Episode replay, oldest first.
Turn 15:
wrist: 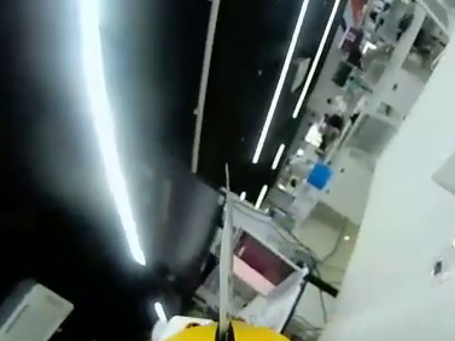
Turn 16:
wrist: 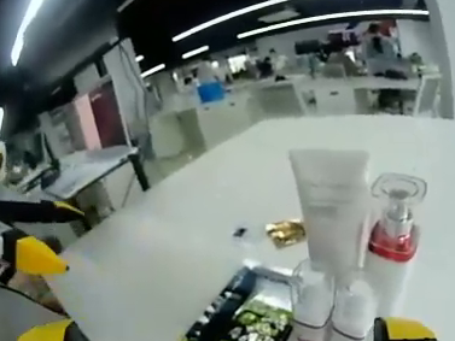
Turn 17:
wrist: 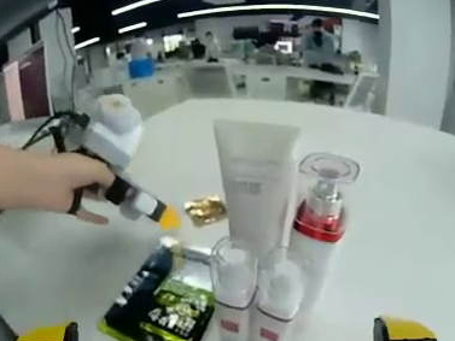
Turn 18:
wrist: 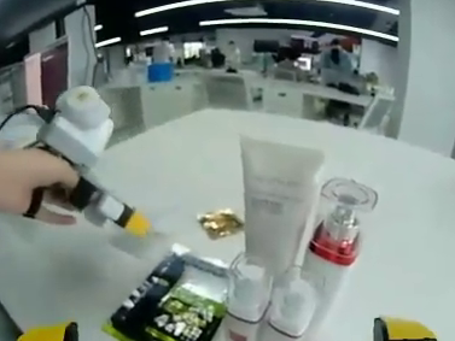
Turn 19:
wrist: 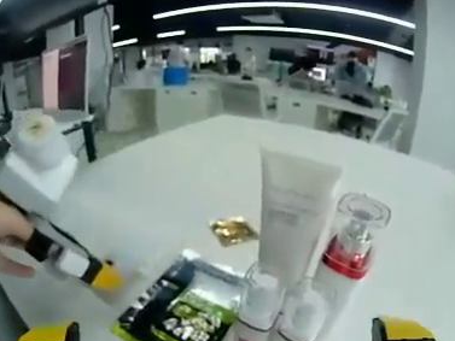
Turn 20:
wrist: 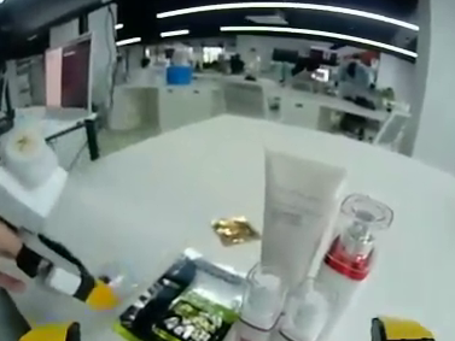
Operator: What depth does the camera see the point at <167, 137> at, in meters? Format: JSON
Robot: {"value_m": 0.9}
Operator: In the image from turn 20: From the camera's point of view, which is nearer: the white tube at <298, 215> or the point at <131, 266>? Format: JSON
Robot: {"value": "white tube at <298, 215>"}
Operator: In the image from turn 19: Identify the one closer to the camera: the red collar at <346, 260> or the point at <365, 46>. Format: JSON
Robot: {"value": "red collar at <346, 260>"}
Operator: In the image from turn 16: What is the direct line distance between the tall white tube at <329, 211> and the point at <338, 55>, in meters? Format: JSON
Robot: {"value_m": 4.4}
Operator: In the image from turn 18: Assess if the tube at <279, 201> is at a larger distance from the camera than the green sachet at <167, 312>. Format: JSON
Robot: {"value": false}
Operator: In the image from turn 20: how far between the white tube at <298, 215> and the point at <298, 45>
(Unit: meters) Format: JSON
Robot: {"value_m": 4.7}
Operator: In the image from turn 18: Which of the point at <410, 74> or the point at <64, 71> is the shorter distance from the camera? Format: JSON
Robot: {"value": "point at <64, 71>"}
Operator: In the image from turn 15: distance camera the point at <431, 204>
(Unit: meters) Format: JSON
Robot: {"value_m": 0.4}
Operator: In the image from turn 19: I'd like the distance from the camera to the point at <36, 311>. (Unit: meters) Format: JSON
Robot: {"value_m": 0.2}
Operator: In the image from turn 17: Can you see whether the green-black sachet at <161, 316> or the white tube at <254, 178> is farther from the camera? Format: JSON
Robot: {"value": "green-black sachet"}
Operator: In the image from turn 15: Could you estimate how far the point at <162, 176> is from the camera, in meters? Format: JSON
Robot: {"value_m": 0.8}
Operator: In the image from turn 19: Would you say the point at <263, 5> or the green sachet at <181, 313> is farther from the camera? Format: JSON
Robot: {"value": "point at <263, 5>"}
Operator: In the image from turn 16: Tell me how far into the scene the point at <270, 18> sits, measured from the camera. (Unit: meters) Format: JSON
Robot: {"value_m": 4.1}
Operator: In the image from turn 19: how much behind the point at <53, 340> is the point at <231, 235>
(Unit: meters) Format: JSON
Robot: {"value_m": 0.3}
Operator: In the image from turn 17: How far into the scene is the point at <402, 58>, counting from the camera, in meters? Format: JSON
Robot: {"value_m": 2.0}
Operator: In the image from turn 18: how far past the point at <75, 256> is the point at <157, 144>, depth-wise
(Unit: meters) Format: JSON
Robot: {"value_m": 0.5}
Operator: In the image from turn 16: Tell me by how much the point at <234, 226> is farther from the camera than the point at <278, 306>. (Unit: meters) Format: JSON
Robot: {"value_m": 0.2}
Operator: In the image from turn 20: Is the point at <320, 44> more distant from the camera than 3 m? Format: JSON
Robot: {"value": true}
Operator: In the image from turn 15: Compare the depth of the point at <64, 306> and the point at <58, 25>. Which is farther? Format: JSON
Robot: {"value": "point at <64, 306>"}
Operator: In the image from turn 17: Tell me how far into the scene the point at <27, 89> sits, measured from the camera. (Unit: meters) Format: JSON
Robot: {"value_m": 0.6}
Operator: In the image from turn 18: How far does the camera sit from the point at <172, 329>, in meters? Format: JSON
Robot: {"value_m": 0.2}
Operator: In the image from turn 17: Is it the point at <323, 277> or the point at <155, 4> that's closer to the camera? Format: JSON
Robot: {"value": "point at <323, 277>"}
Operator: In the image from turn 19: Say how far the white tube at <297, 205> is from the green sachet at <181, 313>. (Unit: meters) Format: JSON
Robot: {"value_m": 0.2}
